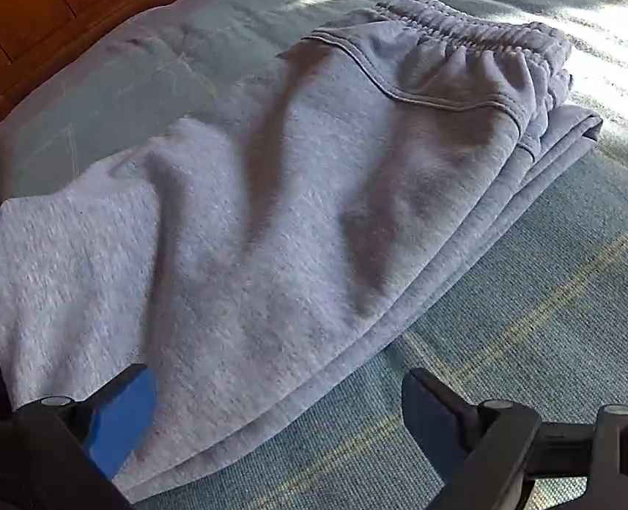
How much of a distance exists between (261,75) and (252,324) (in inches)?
8.07

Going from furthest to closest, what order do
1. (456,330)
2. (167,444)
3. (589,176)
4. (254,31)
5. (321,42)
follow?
(254,31) > (321,42) > (589,176) > (456,330) > (167,444)

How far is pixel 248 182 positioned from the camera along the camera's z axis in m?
0.29

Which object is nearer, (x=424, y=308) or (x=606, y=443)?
(x=606, y=443)

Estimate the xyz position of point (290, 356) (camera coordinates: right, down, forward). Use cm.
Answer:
(-0.9, 4.0, 21.4)

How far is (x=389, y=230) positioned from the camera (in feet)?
0.76

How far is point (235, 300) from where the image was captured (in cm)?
23.6

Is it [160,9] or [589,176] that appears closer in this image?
[589,176]

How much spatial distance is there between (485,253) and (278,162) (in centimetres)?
11.8

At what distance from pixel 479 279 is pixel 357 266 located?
60 mm

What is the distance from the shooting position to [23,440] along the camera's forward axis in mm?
75

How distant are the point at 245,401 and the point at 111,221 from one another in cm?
12.6

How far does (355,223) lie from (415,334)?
0.181 feet

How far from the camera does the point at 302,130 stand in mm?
302

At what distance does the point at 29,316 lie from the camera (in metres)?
0.22

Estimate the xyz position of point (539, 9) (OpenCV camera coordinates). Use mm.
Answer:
(189, -201, 393)

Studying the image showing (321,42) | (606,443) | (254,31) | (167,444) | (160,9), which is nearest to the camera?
(606,443)

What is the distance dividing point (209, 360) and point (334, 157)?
0.413ft

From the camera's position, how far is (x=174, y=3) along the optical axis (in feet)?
2.43

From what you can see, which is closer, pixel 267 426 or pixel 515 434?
pixel 515 434

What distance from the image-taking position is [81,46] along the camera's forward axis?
2.512 feet

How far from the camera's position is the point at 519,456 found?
0.255 ft

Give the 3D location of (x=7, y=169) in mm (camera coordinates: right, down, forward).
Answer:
(-351, -99, 556)
